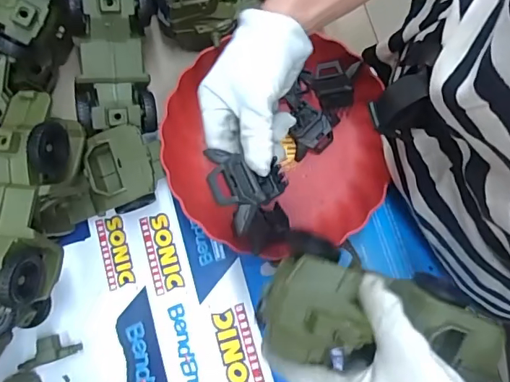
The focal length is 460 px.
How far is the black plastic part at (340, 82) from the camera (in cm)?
51.3
